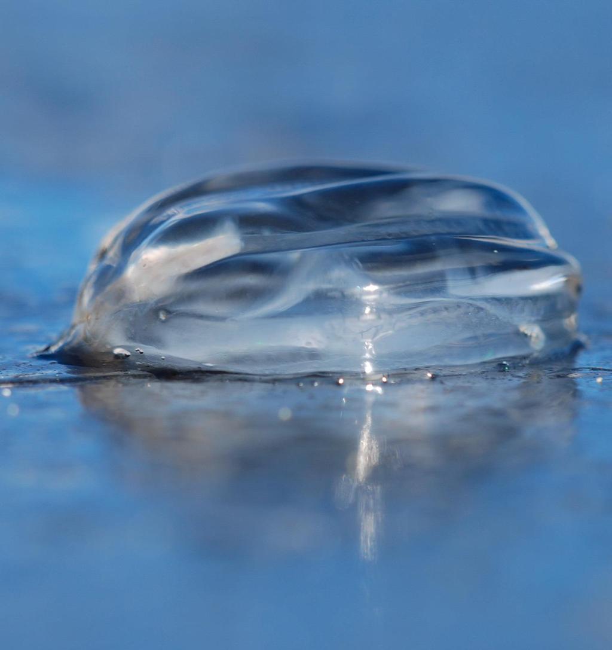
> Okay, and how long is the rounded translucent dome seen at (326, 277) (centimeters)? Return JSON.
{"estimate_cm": 2.9}
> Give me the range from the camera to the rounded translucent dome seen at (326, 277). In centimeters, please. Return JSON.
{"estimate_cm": 8.5}
